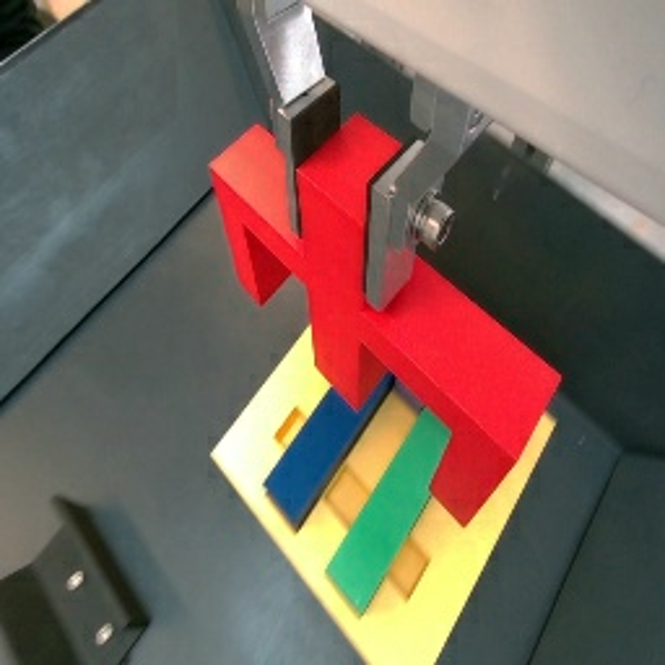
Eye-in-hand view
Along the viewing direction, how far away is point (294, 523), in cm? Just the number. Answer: 33.5
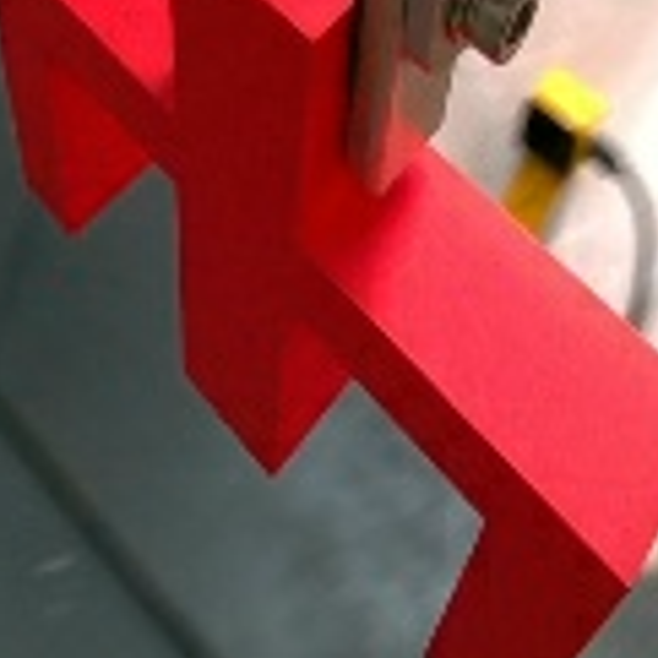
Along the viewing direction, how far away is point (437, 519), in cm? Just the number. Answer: 54.5
